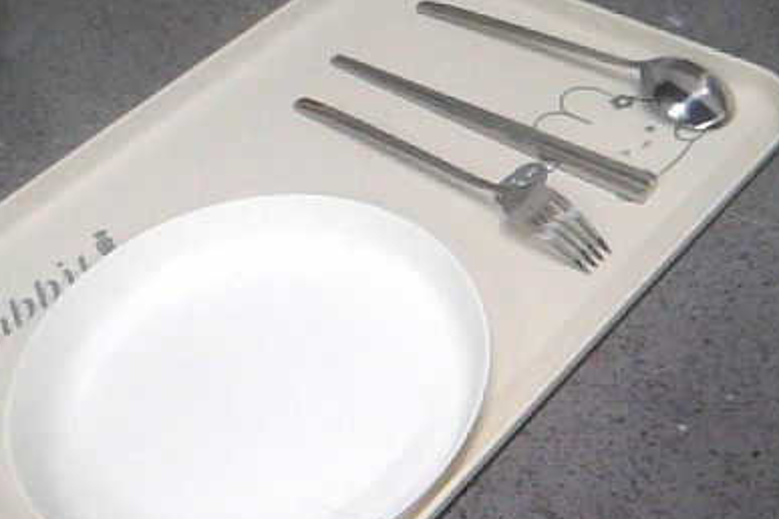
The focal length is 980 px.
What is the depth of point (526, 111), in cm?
47.7
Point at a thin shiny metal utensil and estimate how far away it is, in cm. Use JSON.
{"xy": [534, 208], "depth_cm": 43.6}
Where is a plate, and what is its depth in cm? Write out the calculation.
Location: (256, 383)
Edge pixels: (11, 387), (484, 387)
Size in pixels = 484 - 11 = 473 px
Real size ≈ 18.1 cm
Distance from the camera = focal length * real size / size in pixels = 980 * 18.1 / 473 = 37.5 cm
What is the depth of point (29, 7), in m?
0.58
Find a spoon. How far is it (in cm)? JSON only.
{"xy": [689, 95], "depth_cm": 46.1}
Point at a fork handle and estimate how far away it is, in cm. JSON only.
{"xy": [304, 105], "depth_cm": 49.5}
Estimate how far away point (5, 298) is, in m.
0.43
